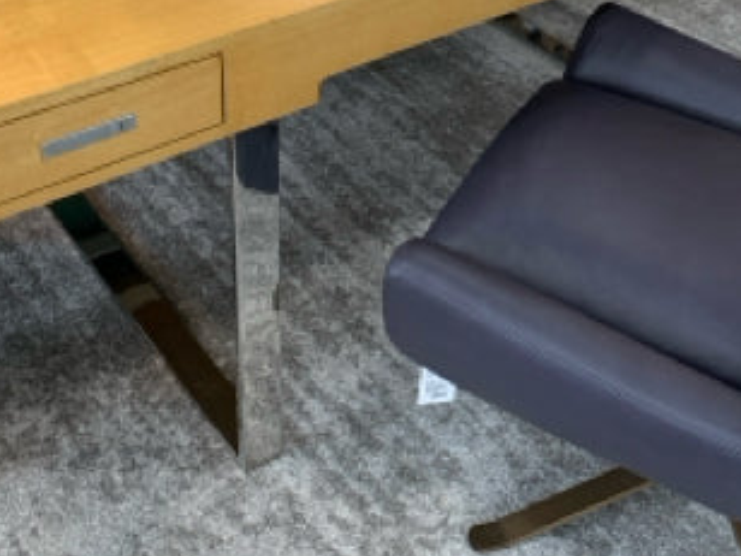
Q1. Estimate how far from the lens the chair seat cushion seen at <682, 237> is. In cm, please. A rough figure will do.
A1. 218 centimeters

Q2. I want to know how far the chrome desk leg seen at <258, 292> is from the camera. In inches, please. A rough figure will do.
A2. 90 inches

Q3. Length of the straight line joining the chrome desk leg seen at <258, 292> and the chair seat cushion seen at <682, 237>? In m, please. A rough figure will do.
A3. 0.57 meters

